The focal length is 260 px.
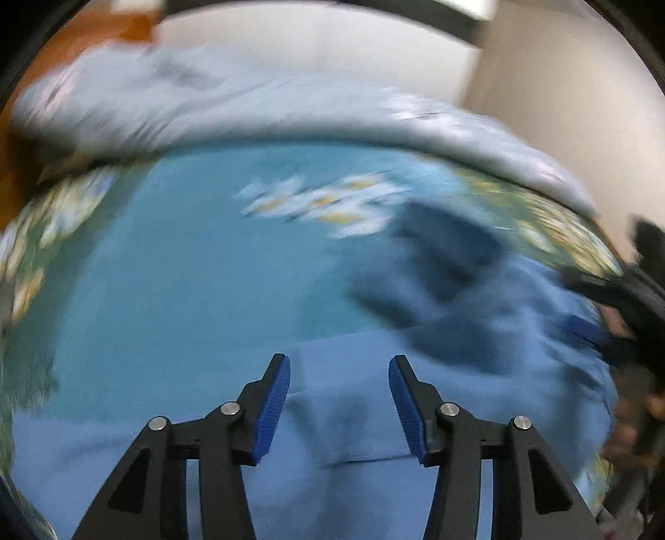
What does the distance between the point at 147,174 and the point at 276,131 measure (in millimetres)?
243

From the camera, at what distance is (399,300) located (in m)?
0.224

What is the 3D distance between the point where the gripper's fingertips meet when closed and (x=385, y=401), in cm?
6.1

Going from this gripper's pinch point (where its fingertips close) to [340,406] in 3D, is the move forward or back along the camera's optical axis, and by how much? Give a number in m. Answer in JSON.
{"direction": "forward", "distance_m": 0.027}

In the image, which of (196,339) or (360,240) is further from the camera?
(360,240)

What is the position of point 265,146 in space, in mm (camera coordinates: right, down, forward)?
(-129, -261, 392)

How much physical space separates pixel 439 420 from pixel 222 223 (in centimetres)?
27.3

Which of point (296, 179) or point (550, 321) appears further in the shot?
point (296, 179)

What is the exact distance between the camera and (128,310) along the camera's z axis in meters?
0.170

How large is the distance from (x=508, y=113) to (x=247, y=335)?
2.922 m

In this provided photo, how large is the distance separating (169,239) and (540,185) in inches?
35.20

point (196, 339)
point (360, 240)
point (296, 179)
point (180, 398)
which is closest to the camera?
point (180, 398)

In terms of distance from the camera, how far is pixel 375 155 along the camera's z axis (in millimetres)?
434

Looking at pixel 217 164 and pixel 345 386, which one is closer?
pixel 345 386

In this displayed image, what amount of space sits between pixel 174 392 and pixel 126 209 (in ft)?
0.901

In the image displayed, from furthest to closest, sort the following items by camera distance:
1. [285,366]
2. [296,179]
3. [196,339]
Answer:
[296,179] → [196,339] → [285,366]

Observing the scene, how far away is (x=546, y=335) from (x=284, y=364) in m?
0.248

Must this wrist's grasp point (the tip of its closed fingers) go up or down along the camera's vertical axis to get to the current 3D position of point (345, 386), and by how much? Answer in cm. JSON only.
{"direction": "down", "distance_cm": 3.0}

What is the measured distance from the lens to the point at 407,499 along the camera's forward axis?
0.120 metres

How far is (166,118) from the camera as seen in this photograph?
1.048ft

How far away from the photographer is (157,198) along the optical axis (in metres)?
0.267

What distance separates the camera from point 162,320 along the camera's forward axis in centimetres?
17.5

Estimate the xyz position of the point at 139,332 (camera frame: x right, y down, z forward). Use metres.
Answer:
(-0.163, 0.033, 0.162)

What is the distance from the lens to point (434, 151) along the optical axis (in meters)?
0.472

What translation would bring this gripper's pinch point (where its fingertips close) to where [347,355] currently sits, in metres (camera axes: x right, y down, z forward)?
(0.008, 0.012, 0.050)

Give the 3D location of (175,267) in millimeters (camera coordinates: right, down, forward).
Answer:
(-156, -23, 210)

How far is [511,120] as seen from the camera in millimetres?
1630
